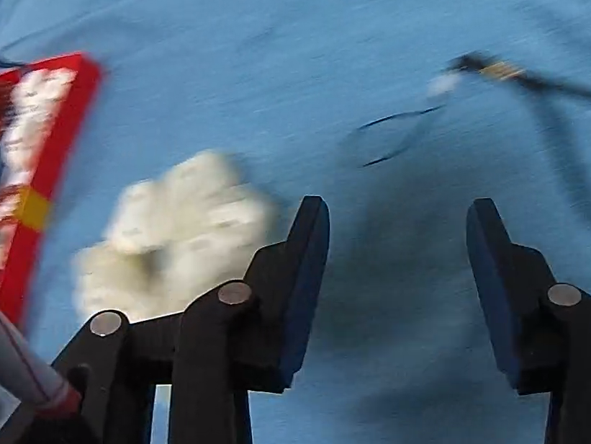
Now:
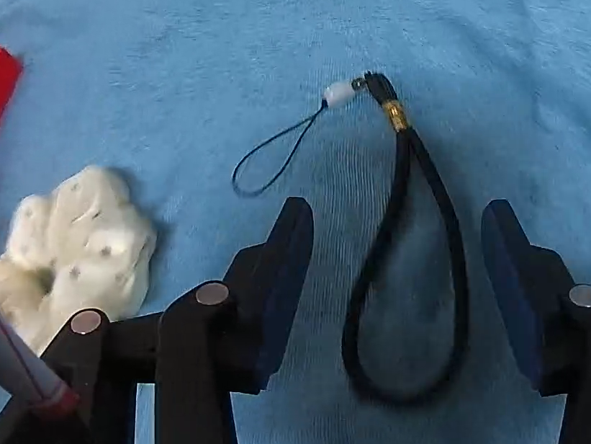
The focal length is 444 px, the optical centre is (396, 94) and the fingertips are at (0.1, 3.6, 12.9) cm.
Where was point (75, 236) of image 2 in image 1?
[191, 214]
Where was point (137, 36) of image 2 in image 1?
[230, 36]
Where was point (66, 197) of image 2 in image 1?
[178, 180]
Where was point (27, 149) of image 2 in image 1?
[119, 146]
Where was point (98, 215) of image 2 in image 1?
[217, 193]
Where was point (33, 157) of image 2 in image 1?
[127, 153]
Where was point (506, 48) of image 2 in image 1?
[586, 29]
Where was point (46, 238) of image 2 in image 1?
[157, 220]
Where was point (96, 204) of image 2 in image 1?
[214, 184]
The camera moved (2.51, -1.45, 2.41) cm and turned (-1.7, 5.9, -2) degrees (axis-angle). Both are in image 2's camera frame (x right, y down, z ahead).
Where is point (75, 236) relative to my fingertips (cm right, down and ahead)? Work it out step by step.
Match in image 1: (191, 214)
Lens distortion: too large to triangulate
Estimated depth ≈ 14.0 cm
Right of the camera ≈ -13.1 cm
Down from the camera ≈ 5.8 cm
From the fingertips = (right, down, depth) − fingertips = (-13.1, 5.8, 14.0) − (0.1, 3.6, 12.9) = (-13.2, 2.2, 1.1) cm
Between the fingers? no
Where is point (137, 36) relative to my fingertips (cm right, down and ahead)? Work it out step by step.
Match in image 1: (230, 36)
Lens distortion: too large to triangulate
Estimated depth ≈ 23.2 cm
Right of the camera ≈ -15.6 cm
Down from the camera ≈ -3.5 cm
From the fingertips = (right, down, depth) − fingertips = (-15.6, -3.5, 23.2) − (0.1, 3.6, 12.9) = (-15.7, -7.1, 10.3) cm
Between the fingers? no
